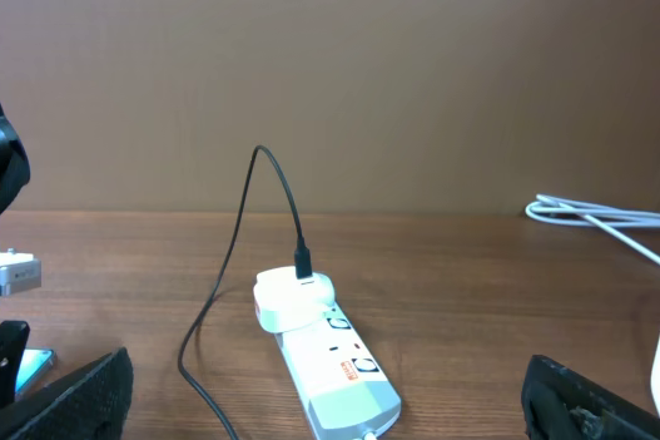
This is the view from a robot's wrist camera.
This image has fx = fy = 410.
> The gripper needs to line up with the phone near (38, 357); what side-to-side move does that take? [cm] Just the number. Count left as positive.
24.5
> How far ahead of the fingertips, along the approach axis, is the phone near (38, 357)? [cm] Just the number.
18.8
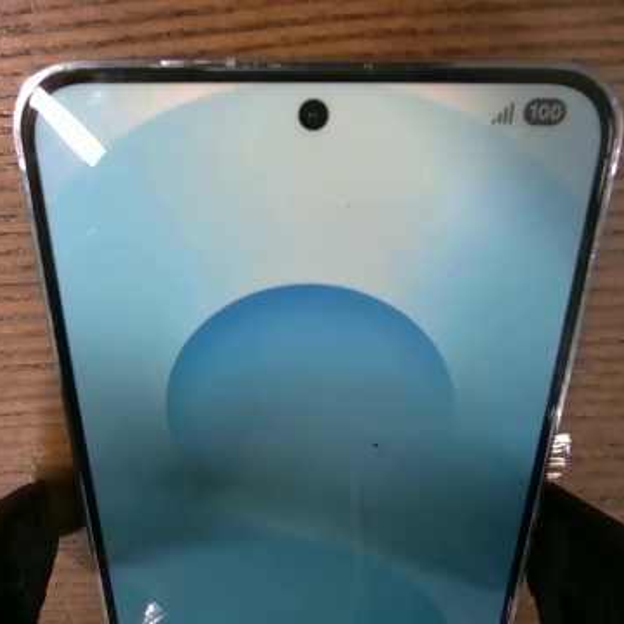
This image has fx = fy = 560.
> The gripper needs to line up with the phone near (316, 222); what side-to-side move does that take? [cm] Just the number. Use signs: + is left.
-0.3
